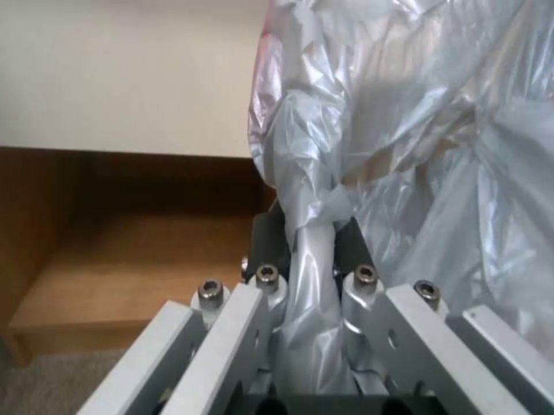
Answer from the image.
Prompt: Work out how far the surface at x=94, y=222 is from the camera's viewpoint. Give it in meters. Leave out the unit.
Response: 0.528

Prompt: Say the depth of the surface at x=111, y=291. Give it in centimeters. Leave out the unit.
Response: 44.0

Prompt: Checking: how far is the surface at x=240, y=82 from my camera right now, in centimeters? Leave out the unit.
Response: 27.6

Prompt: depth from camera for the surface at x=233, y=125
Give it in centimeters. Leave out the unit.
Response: 29.5

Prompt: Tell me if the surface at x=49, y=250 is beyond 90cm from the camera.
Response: no

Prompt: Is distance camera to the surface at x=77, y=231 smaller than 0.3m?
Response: no

